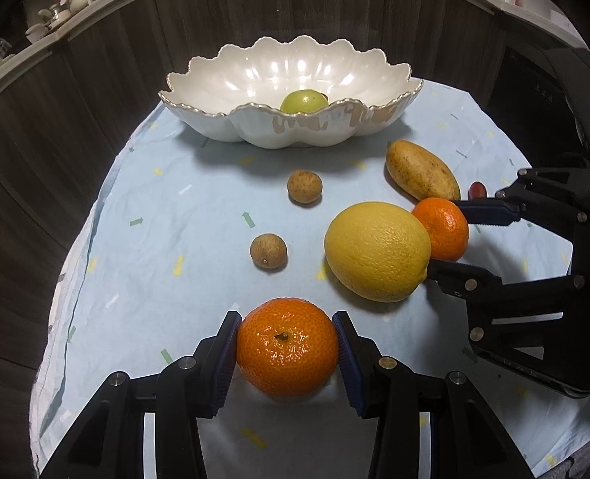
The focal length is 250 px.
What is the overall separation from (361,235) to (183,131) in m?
0.243

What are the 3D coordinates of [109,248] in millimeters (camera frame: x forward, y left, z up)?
(163, 156, -5)

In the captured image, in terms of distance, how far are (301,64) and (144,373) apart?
1.347 feet

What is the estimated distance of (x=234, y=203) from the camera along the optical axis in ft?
0.607

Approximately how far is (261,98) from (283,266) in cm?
23.9

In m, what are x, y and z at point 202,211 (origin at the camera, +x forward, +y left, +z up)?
(0.181, 0.072, 0.022)

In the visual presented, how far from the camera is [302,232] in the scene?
0.169 m

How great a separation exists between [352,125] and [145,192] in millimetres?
189

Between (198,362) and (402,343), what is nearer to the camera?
(198,362)

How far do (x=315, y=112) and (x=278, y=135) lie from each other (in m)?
0.035

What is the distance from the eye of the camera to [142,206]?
18.6 cm

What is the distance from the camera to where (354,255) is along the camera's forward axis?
115 millimetres

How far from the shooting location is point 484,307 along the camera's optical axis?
0.280ft

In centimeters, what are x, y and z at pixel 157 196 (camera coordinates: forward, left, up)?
(19.2, 12.2, 4.0)

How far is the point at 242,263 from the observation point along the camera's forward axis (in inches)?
6.14

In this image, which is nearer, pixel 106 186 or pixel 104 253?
pixel 104 253

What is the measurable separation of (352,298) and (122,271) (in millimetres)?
168

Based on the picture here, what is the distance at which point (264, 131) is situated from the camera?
16.5cm

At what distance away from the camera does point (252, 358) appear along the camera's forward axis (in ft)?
0.285

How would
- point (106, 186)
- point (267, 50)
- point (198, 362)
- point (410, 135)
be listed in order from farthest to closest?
point (267, 50) → point (410, 135) → point (106, 186) → point (198, 362)

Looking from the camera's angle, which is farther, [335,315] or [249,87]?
[249,87]

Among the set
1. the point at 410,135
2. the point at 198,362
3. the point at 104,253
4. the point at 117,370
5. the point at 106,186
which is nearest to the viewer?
the point at 198,362

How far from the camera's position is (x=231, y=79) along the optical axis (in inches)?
11.19
